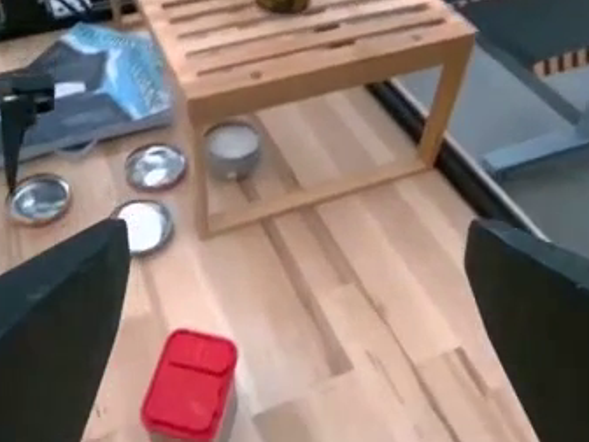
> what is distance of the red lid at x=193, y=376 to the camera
around 0.348 metres
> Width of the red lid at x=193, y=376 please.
around 0.045 metres
